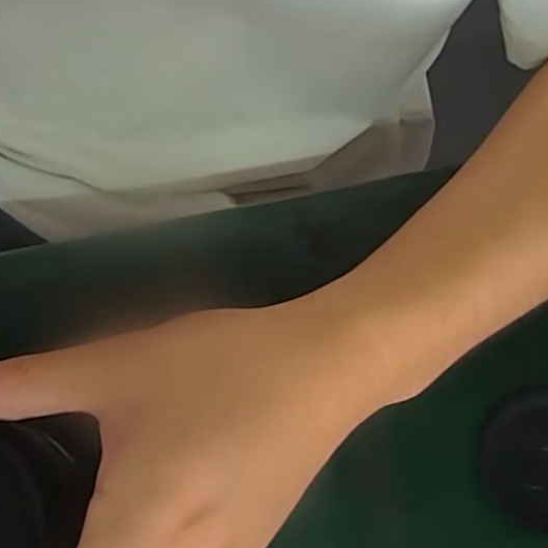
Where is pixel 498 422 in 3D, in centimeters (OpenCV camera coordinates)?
(9.6, 6.4, 25.2)

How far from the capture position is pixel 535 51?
26.4cm

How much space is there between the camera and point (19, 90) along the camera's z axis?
1.101 feet

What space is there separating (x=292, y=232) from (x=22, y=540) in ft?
0.530

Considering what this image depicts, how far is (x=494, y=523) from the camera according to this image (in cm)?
24.1

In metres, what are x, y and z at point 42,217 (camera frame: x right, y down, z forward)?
(-0.135, -0.032, 0.362)

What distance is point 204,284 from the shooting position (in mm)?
282

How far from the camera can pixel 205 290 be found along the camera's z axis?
0.281 m

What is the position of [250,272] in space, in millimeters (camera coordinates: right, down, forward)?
(-10, 0, 278)

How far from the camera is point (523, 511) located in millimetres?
242

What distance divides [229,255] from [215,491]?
5.32 inches

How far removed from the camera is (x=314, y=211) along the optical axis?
277mm

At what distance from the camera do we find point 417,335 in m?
0.201

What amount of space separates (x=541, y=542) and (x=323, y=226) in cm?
16.2

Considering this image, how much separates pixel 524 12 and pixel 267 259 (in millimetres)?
151

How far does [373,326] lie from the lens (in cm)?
19.6
